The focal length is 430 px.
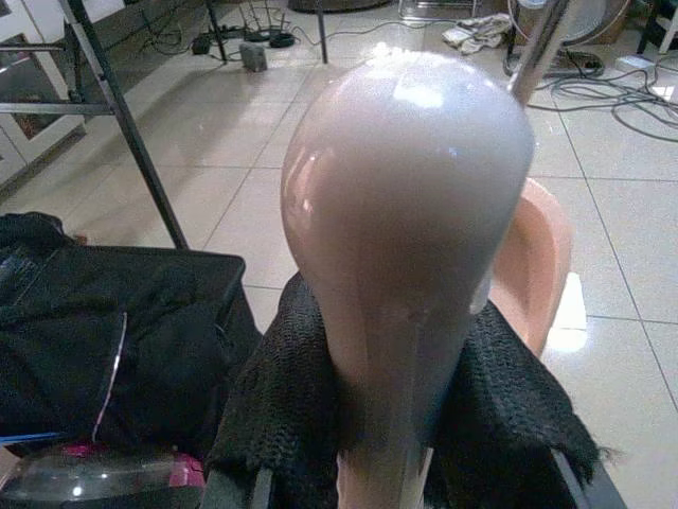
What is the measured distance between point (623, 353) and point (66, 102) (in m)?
1.182

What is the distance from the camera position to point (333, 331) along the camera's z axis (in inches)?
2.23

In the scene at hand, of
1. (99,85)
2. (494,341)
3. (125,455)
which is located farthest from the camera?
(99,85)

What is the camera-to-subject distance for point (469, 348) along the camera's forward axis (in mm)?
63

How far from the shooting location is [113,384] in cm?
53.6

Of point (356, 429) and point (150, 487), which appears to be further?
point (150, 487)

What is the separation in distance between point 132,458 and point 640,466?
772mm

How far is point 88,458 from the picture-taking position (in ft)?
1.674

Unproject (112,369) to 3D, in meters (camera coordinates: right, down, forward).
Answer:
(-0.290, 0.143, 0.540)

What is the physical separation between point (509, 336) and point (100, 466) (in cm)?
60.0

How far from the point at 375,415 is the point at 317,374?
0.011 meters

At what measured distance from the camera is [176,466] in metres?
0.592

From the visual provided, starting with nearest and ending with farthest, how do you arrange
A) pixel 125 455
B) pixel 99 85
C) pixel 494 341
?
pixel 494 341
pixel 125 455
pixel 99 85

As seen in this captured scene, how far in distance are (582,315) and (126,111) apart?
100.4 cm

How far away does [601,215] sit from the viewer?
113.7 centimetres

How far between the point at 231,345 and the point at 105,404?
0.210m

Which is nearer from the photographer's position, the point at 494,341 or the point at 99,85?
the point at 494,341

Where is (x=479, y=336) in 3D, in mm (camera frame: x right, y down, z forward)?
(20, 12, 64)

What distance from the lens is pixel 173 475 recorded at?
578 mm

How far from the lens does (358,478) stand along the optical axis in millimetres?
77

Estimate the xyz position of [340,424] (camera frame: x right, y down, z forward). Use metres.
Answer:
(0.000, 0.027, 0.068)

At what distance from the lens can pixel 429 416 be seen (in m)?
0.065
